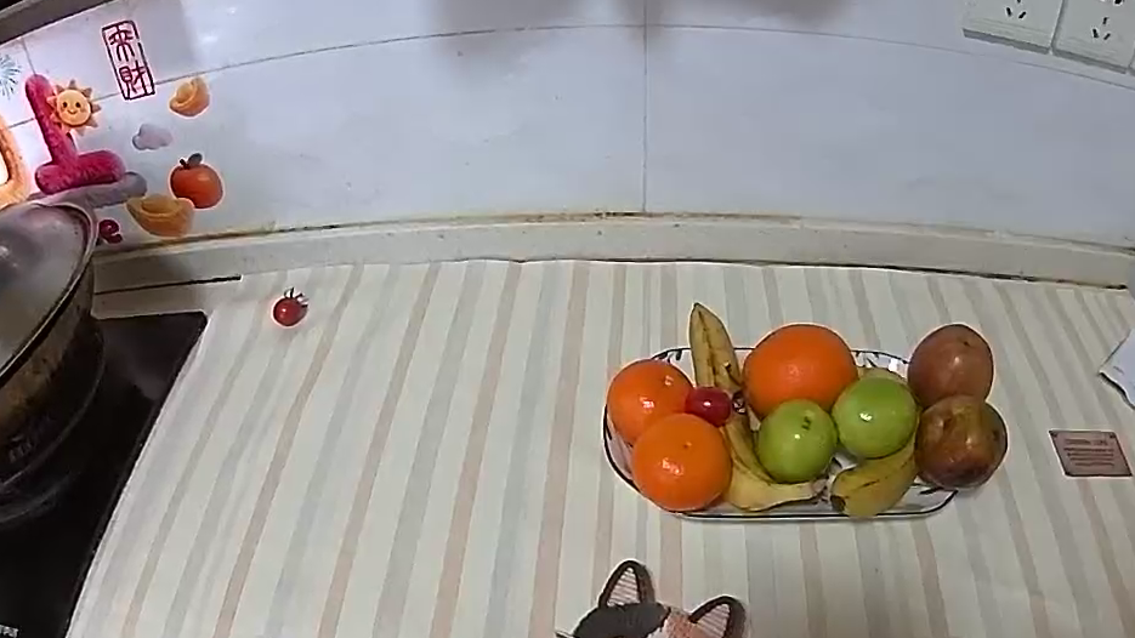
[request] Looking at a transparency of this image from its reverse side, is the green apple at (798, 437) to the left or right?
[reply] Left.
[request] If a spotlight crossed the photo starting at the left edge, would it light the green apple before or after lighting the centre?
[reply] After.
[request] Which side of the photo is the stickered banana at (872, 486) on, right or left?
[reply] Right.
